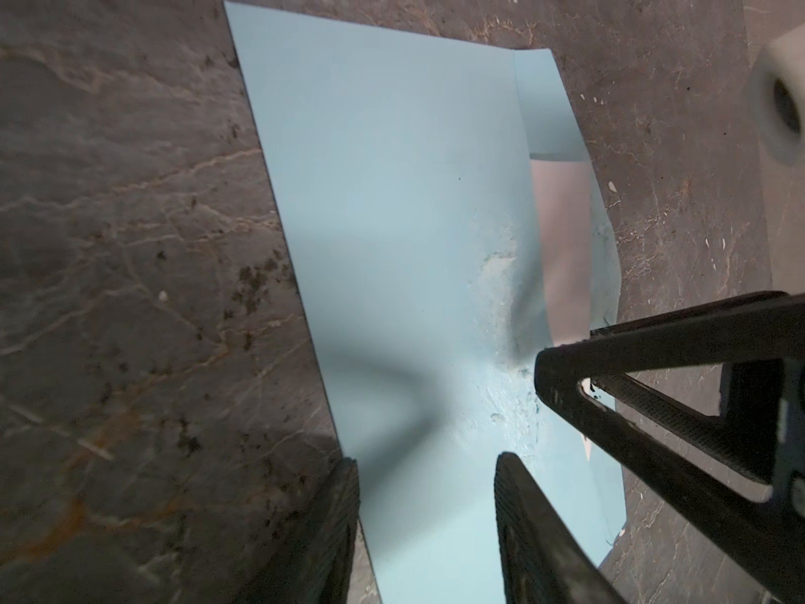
> Would moving the gripper 4.4 cm in its pointing direction leave it still before the light blue envelope?
Yes
> What's the planar correction from the current tool axis to the light blue envelope?
Shift 1 cm to the left and 8 cm up.
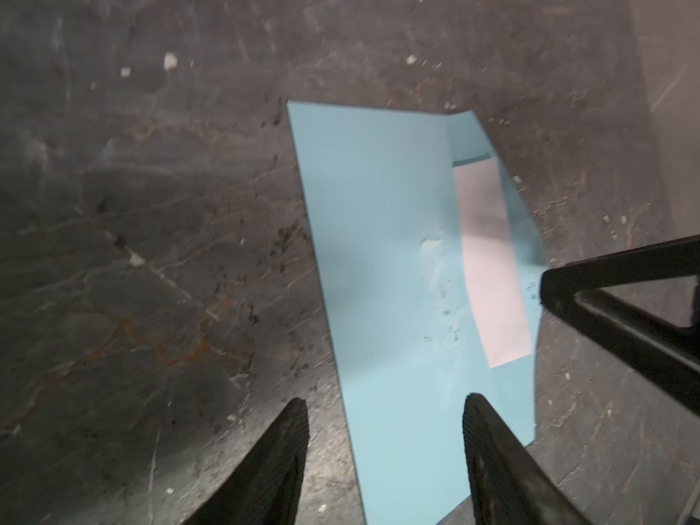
> Would moving the gripper 5 cm in its pointing direction leave it still before the light blue envelope?
Yes
> What's the planar correction from the current tool axis to the light blue envelope?
Shift 0 cm to the left and 5 cm up.
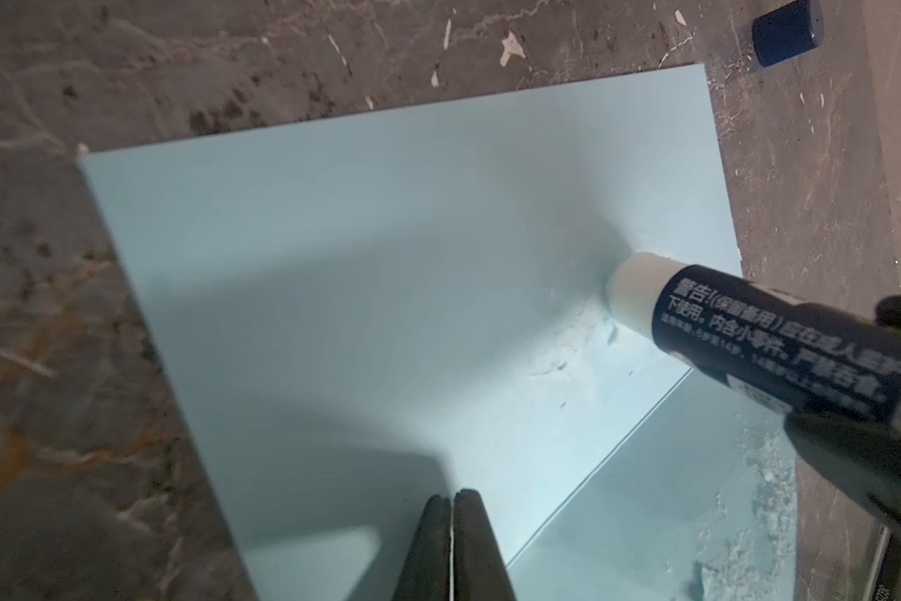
> Would moving the gripper 3.3 cm in its pointing direction leave it still before the light blue envelope?
No
> What's the planar correction from the current tool axis to the light blue envelope?
Shift 2 cm to the left and 5 cm up.
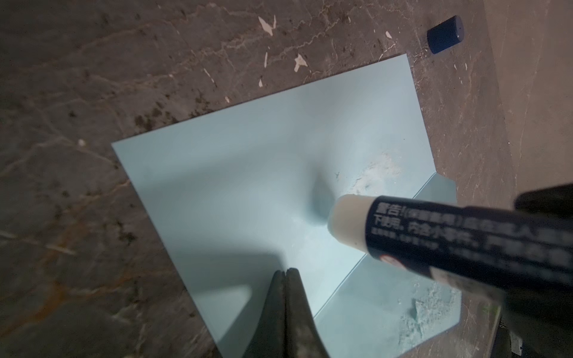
> Would moving the gripper 3 cm in its pointing direction leave it still before the light blue envelope near [239, 177]?
No
> What's the planar correction from the current tool axis to the small dark blue cap?
Shift 17 cm to the right and 11 cm up.
